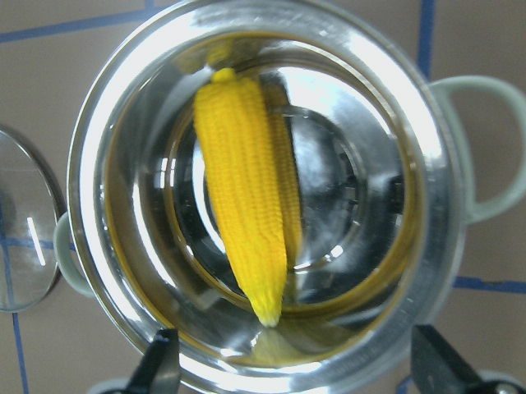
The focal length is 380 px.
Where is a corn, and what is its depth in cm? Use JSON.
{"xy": [245, 143], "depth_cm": 26.5}
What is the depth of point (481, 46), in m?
0.280
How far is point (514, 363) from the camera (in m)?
0.311
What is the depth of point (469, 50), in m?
0.283
